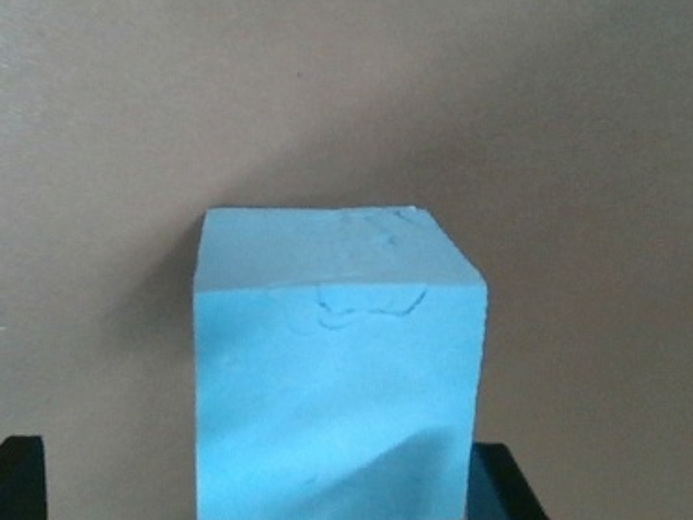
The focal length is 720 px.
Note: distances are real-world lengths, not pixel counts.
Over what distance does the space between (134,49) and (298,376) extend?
0.317 feet

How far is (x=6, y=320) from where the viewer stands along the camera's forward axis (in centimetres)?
20.1

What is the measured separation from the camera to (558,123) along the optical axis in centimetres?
20.4

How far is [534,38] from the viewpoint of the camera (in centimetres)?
19.5

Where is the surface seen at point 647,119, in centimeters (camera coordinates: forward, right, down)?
(20.7, 8.5, -4.0)

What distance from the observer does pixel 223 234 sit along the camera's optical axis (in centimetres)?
17.6

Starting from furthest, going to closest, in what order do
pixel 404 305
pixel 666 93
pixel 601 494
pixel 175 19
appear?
pixel 601 494 → pixel 666 93 → pixel 175 19 → pixel 404 305

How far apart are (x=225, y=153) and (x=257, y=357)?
0.070 metres

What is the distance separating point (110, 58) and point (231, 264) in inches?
2.76

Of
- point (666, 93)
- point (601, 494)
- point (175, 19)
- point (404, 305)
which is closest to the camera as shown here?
point (404, 305)

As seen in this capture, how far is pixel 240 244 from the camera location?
0.170m

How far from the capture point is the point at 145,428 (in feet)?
0.718

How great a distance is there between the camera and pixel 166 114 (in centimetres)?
18.8

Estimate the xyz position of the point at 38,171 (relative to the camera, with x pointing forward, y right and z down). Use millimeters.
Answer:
(189, -84, -24)

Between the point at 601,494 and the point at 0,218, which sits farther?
the point at 601,494

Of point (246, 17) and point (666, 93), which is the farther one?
point (666, 93)

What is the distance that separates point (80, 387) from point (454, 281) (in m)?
0.123

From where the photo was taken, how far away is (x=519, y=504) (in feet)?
0.423

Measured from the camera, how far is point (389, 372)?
0.150 m

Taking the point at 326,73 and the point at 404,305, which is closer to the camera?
the point at 404,305

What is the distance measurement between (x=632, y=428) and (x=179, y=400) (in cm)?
14.5

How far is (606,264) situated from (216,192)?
11.8 centimetres

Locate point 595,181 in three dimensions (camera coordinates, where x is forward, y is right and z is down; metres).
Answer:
(0.211, 0.072, -0.023)
